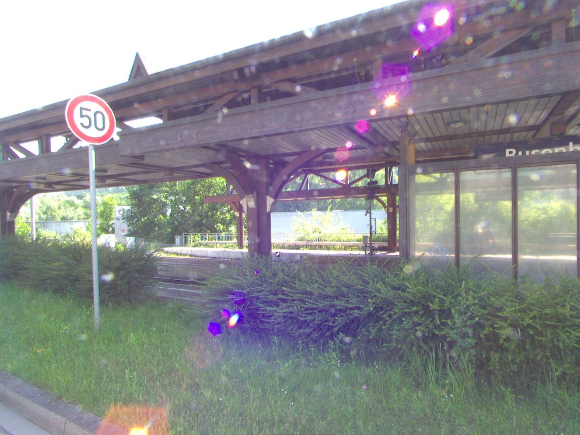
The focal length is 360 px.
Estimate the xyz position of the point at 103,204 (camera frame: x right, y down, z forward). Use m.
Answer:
(-34.85, -2.22, 66.19)

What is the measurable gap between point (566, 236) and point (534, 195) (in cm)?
52

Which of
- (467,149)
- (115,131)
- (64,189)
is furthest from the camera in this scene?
(64,189)

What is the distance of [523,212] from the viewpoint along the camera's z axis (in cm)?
402

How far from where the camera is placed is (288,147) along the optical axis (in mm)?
6155

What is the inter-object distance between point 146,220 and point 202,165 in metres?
31.7

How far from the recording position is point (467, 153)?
6748 mm

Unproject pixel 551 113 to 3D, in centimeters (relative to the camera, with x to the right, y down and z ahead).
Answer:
(320, -123, 442)

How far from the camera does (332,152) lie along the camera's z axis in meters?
6.79

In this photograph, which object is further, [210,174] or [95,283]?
[210,174]

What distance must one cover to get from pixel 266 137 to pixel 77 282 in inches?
163

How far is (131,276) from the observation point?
19.1 feet

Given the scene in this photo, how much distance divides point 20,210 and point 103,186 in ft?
11.1

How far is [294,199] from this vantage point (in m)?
22.8

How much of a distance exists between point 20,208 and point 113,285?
912 centimetres

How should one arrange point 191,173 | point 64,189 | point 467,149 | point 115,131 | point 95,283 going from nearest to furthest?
point 115,131 → point 95,283 → point 467,149 → point 191,173 → point 64,189

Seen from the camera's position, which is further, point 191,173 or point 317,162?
point 191,173

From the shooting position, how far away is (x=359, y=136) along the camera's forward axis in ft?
17.4

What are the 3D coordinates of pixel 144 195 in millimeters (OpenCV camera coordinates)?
(-14700, -2162, 35703)

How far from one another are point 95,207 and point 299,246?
6291cm

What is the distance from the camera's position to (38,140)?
11.3m

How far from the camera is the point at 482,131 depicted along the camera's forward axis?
17.2 feet

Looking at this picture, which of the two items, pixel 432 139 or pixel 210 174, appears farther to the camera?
pixel 210 174
